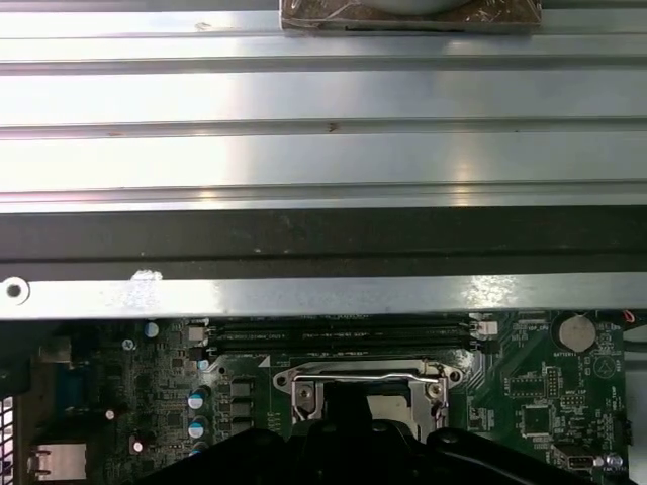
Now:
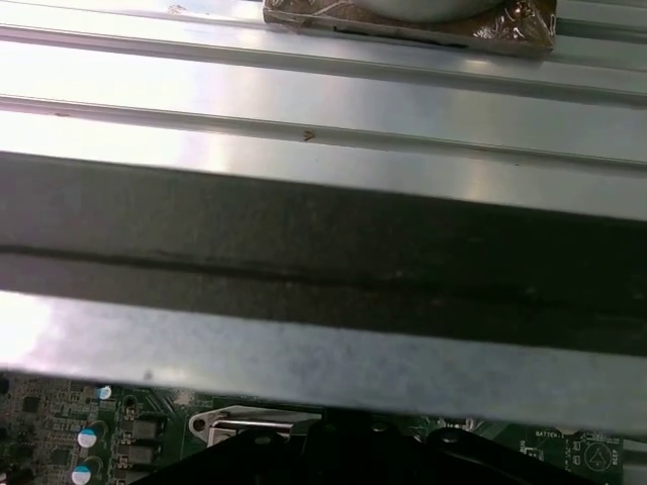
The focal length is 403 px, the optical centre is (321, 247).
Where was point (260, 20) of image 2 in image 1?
[278, 28]
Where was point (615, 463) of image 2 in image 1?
[618, 370]
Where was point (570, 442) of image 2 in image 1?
[582, 357]
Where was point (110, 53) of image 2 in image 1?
[149, 74]
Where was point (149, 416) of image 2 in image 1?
[240, 379]
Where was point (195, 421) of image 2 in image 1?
[278, 379]
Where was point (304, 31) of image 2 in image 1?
[319, 34]
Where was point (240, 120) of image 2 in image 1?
[272, 121]
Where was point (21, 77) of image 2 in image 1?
[76, 106]
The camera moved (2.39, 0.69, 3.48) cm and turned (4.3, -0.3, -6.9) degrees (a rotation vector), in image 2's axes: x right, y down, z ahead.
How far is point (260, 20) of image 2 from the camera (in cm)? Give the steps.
Match in image 1: (278, 28)
Lens distortion: small
With the camera's turn undone = (278, 28) rotated by (-4.3, 0.3, 6.9) degrees = (306, 62)
Parallax in x = 306 - 260 = 46 px
Pixels from centre = 306 - 321 = -15 px
Depth = (focal length · move right - pixels from centre · move ahead) / parallax = (403 · 2.39 - (-15) · 3.48) / 46 = (963.17 - (-52.2)) / 46 = 1015.37 / 46 = 22.1 cm
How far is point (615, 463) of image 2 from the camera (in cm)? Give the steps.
Match in image 1: (618, 370)
Lens distortion: small
With the camera's turn undone = (618, 370) rotated by (-4.3, 0.3, 6.9) degrees = (611, 441)
Parallax in y = 441 - 463 = -22 px
Pixels from centre = 441 - 247 = 194 px
Depth = (focal length · move down - pixels from centre · move ahead) / parallax = (403 · 0.69 - 194 · 3.48) / (-22) = (278.07 - 675.12) / (-22) = -397.05 / (-22) = 18.0 cm
